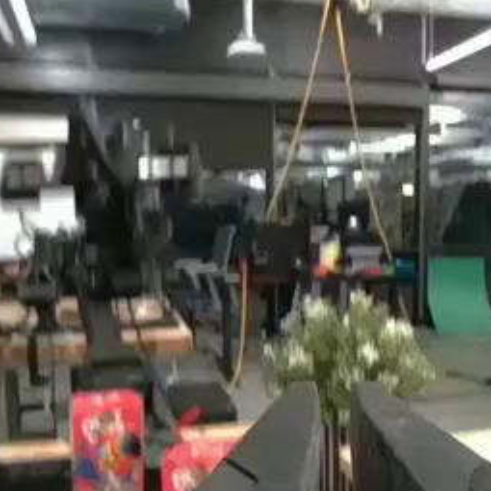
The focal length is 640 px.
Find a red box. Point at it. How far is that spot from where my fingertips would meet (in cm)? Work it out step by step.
Where the fingertips would meet: pixel (352, 423), depth ≈ 10.9 cm
Red box: pixel (106, 411), depth ≈ 69.6 cm
Forward = object depth − fingertip depth = 69.6 − 10.9 = 58.7 cm
Right of the fingertips ≈ -21.3 cm
Down from the fingertips ≈ 8.7 cm
Distance = √(forward² + right² + down²) = √(58.7² + (-21.3)² + 8.7²) = 63.0 cm
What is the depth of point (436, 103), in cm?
585.4
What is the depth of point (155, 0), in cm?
534.2
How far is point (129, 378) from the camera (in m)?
0.750
